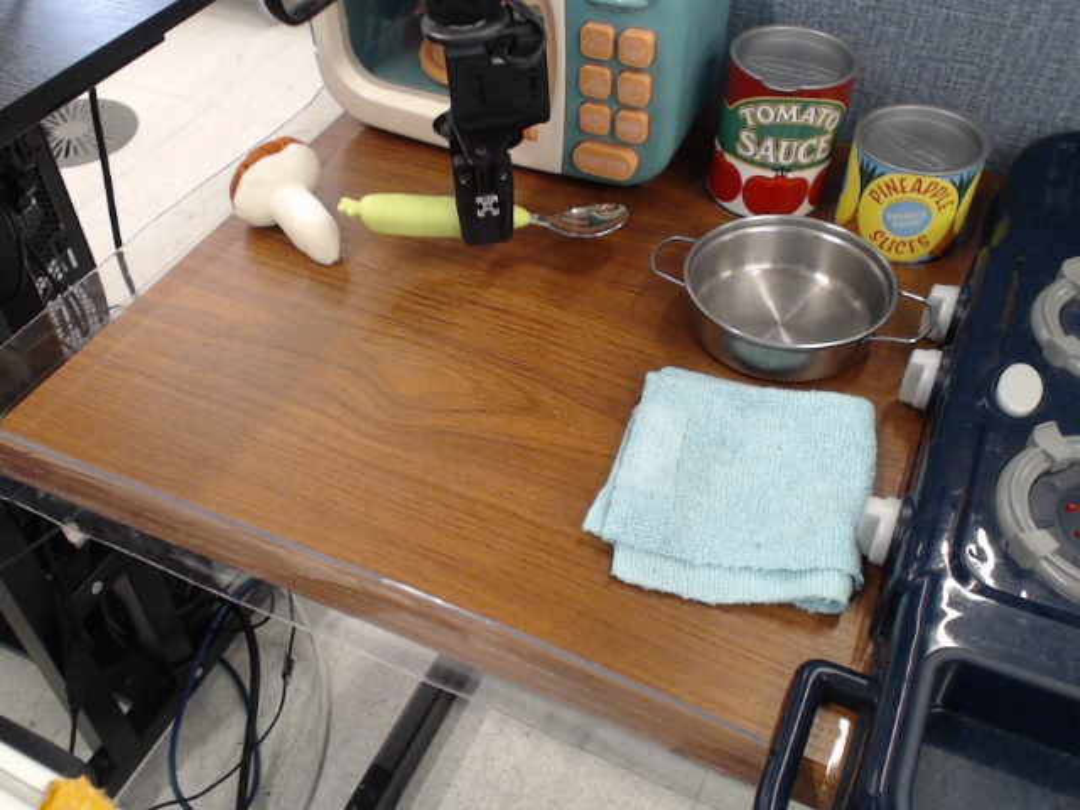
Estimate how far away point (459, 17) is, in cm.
45.8
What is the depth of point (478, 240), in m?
0.525
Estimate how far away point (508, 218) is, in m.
0.512
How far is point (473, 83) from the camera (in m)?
0.475
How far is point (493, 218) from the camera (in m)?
0.518
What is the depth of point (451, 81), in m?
0.474
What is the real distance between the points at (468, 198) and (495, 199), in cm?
2.7
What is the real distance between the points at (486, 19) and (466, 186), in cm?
7.7
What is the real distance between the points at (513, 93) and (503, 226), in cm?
6.9
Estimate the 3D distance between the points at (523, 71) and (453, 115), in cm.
4.0
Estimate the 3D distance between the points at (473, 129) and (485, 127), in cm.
0.6
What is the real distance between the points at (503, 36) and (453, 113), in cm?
4.4
